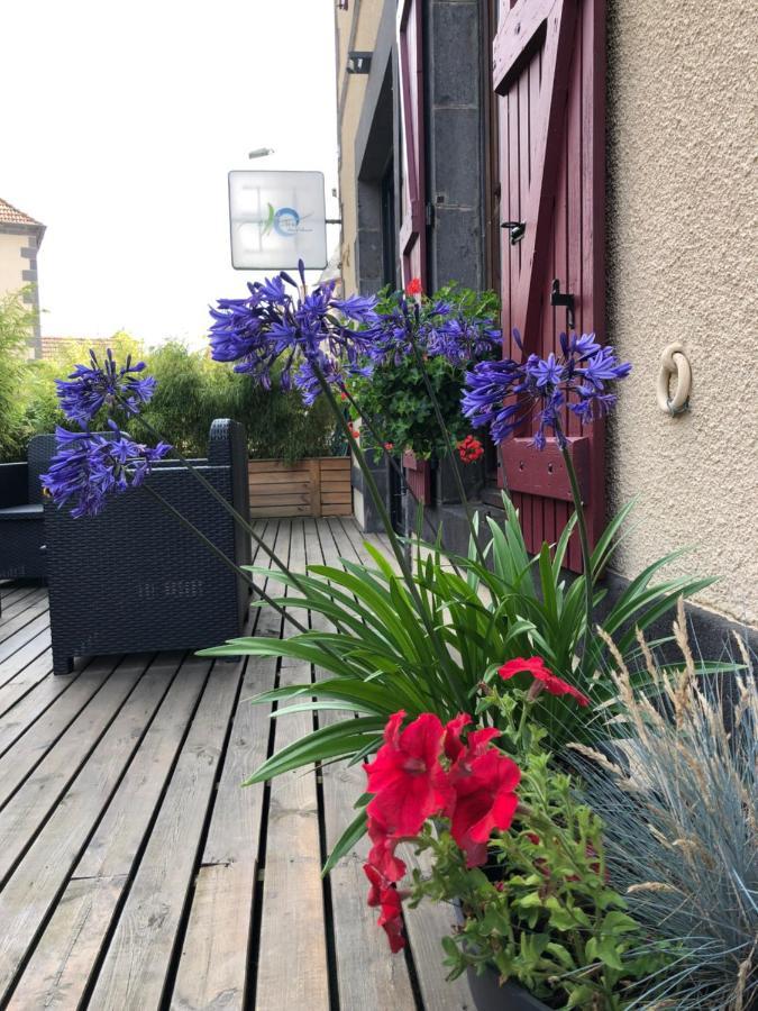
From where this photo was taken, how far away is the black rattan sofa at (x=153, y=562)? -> 324 cm
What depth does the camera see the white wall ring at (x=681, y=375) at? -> 213 cm
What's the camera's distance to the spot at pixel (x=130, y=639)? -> 324 cm
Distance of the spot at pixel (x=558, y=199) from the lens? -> 262 cm
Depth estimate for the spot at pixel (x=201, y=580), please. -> 327 cm
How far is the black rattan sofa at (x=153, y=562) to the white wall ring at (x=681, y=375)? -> 173 cm
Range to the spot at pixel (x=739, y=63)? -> 195 cm
